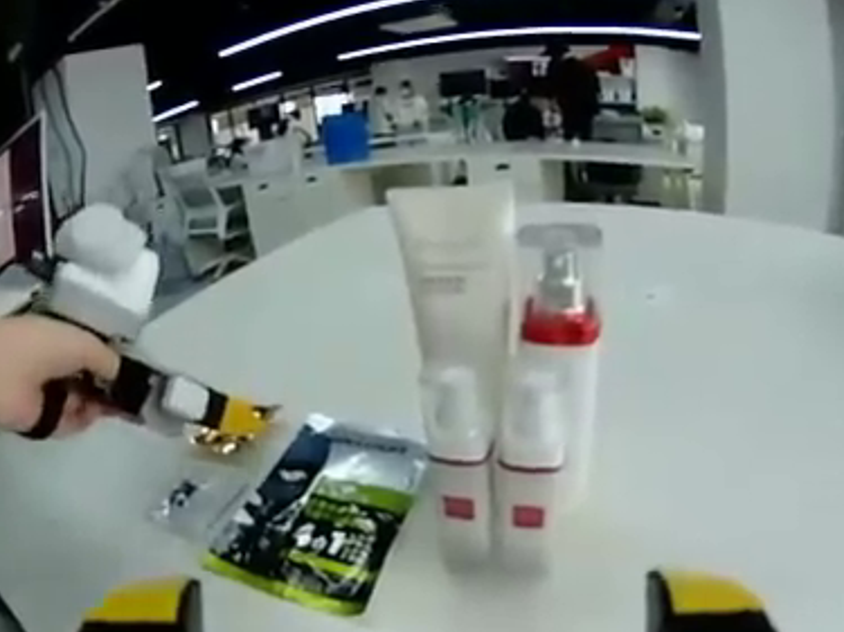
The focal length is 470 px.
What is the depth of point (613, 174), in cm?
288.4
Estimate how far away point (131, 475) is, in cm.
33.7
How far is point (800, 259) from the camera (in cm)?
63.0
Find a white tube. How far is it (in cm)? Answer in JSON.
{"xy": [455, 228], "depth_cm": 21.1}
